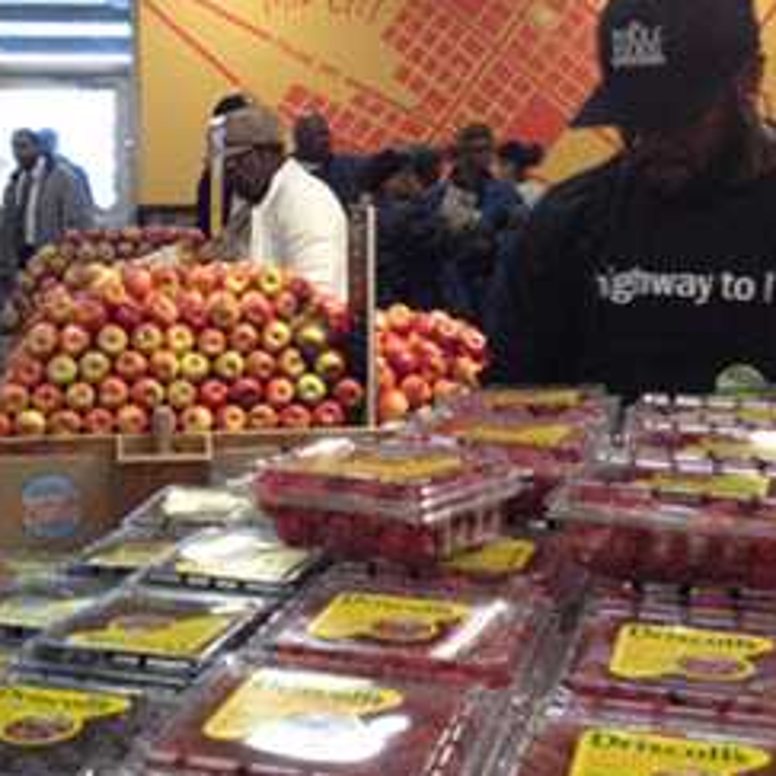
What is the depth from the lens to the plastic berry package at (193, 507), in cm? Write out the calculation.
Edge pixels: (121, 523), (263, 514)
Physical span across the line of sight ≈ 17.2 cm
Span in pixels = √((263 - 121)² + (523 - 514)²) = 142 px
Focal length ≈ 1500 px
Distance = focal length · physical span / span in pixels = 1500 · 17.2 / 142 = 181.7 cm
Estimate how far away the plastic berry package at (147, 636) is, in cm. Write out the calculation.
Edge pixels: (22, 665), (270, 603)
Physical span across the line of sight ≈ 22.0 cm
Span in pixels = √((270 - 22)² + (665 - 603)²) = 256 px
Distance = focal length · physical span / span in pixels = 1500 · 22.0 / 256 = 128.9 cm
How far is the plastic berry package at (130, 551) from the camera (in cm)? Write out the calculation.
Edge pixels: (75, 571), (171, 536)
Physical span across the line of sight ≈ 11.2 cm
Span in pixels = √((171 - 75)² + (571 - 536)²) = 102 px
Distance = focal length · physical span / span in pixels = 1500 · 11.2 / 102 = 164.7 cm
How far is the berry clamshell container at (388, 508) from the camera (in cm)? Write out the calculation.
Edge pixels: (255, 484), (508, 510)
Physical span across the line of sight ≈ 25.8 cm
Span in pixels = √((508 - 255)² + (510 - 484)²) = 254 px
Distance = focal length · physical span / span in pixels = 1500 · 25.8 / 254 = 152.4 cm
